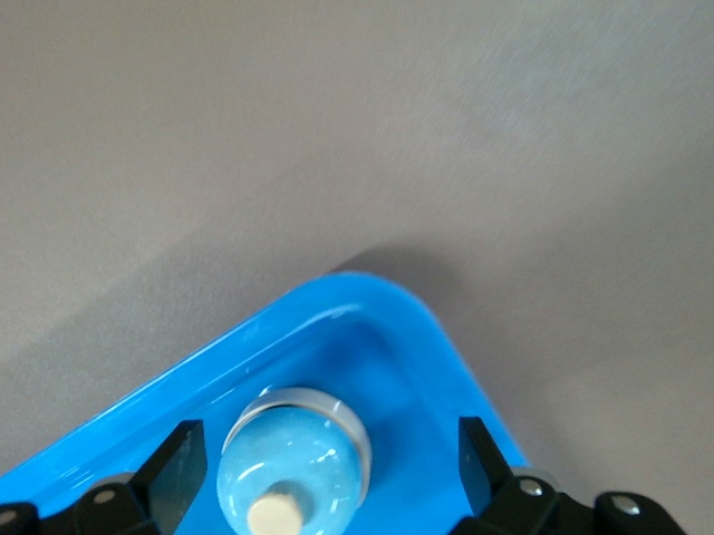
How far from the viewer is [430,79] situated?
17.0 cm

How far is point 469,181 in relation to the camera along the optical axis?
0.175 meters

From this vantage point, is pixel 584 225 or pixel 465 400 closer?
pixel 465 400

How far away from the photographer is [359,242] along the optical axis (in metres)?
0.182

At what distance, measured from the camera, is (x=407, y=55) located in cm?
16.9

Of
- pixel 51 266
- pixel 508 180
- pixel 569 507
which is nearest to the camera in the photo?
pixel 569 507

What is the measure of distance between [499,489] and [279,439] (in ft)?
0.282

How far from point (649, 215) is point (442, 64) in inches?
4.06

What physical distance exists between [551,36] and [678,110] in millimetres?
57

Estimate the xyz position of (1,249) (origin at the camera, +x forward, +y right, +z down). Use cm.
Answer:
(19.5, -16.4, -0.9)

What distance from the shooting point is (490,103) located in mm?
170

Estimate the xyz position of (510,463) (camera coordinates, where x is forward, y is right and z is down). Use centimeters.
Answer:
(15.6, 5.5, 7.1)

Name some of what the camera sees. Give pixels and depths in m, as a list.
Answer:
- blue bell (293, 460): 0.160 m
- curved corner wall (368, 300): 0.151 m

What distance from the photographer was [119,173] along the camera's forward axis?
0.610ft

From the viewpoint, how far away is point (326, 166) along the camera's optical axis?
0.585 ft

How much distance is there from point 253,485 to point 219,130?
14.0cm

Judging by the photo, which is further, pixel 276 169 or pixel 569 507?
pixel 276 169

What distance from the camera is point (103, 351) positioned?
20.0cm
